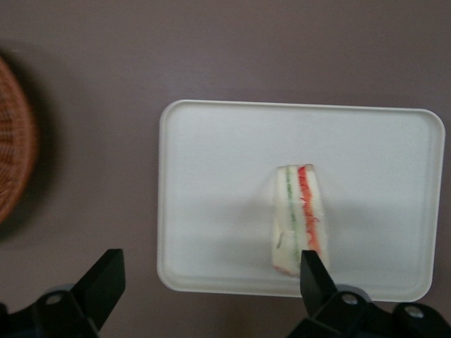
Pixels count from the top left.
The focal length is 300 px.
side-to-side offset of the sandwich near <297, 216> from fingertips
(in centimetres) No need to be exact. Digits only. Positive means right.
+9
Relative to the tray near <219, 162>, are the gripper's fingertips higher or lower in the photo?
Lower
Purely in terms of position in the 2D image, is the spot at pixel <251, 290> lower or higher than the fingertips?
Lower
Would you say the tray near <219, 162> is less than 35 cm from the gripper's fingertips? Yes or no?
Yes
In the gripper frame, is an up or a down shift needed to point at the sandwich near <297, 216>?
down
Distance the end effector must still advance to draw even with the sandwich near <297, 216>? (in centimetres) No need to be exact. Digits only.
22
